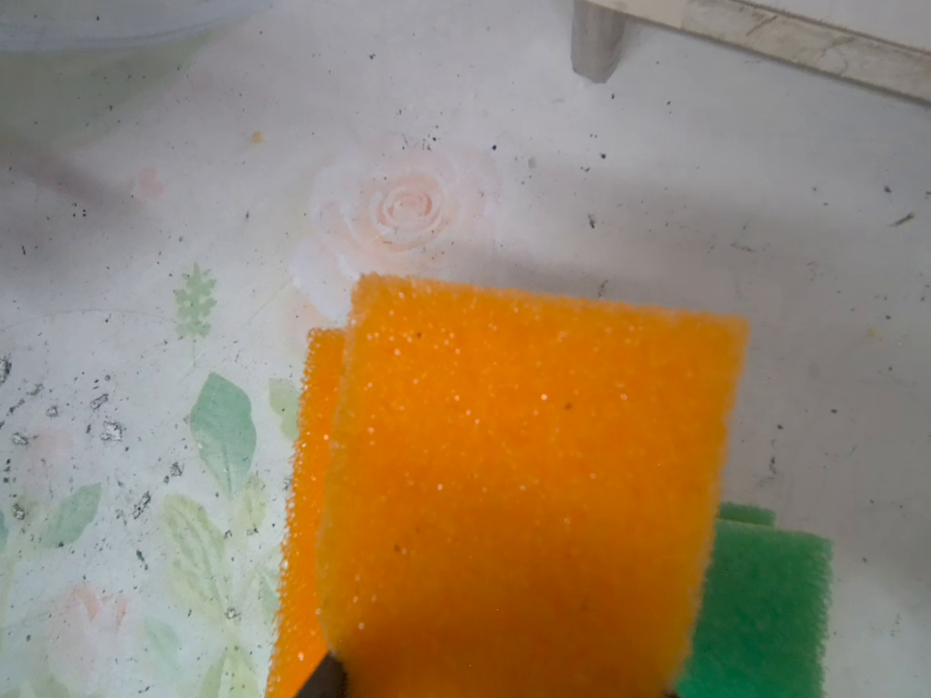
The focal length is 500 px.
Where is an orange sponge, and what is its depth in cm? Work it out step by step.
Position in the image: (529, 439)
Edge pixels: (320, 534), (700, 582)
Apparent span = √((700 − 320)² + (582 − 534)²) = 383 px
Real span ≈ 6.4 cm
Depth = focal length × real span ÷ apparent span = 500 × 6.4 ÷ 383 = 8.4 cm
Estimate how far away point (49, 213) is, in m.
0.254
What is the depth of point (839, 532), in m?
0.205
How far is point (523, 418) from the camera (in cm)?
8.4
